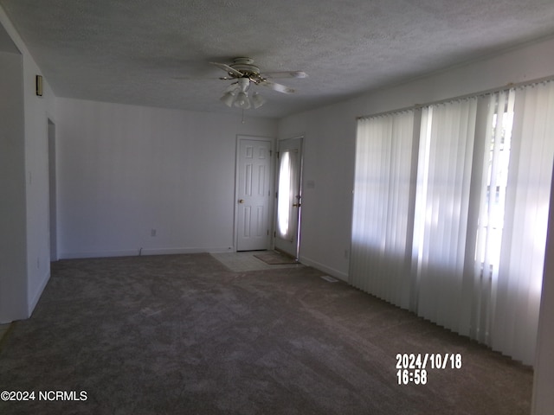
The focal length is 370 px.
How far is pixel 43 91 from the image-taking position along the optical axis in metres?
4.30

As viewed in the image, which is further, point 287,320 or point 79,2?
point 287,320

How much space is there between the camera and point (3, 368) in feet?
8.64

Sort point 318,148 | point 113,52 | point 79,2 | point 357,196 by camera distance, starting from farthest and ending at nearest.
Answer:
1. point 318,148
2. point 357,196
3. point 113,52
4. point 79,2

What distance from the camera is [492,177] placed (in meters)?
3.19

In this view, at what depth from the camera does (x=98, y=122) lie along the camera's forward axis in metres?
6.04

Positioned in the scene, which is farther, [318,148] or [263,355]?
[318,148]

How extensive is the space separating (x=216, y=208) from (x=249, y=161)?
3.63 ft

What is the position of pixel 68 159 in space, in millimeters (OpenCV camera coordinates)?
(-3315, -765, 5895)

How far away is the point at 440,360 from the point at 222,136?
5.21m

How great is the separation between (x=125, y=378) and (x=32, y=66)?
323 centimetres

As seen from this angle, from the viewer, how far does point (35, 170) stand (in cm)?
388

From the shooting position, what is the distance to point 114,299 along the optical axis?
4.15 meters

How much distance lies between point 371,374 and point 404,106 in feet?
9.51

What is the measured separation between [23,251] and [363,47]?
3595 millimetres

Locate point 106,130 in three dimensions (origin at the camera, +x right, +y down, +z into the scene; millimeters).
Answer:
(-2814, -1275, 6094)

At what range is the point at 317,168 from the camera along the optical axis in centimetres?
595

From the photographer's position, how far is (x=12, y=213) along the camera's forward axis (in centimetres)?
338

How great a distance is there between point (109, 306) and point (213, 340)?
4.66ft

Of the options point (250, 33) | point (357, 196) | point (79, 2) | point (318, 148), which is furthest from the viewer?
point (318, 148)

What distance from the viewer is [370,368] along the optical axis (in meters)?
2.81

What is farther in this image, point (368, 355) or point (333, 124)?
point (333, 124)

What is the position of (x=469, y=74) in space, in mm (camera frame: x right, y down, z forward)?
(1792, -1237, 3445)
